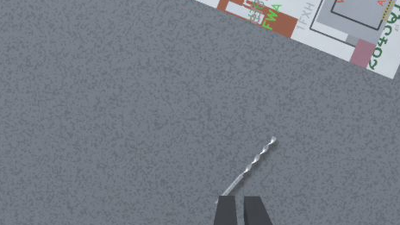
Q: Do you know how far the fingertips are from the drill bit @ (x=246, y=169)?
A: 2.9 inches.
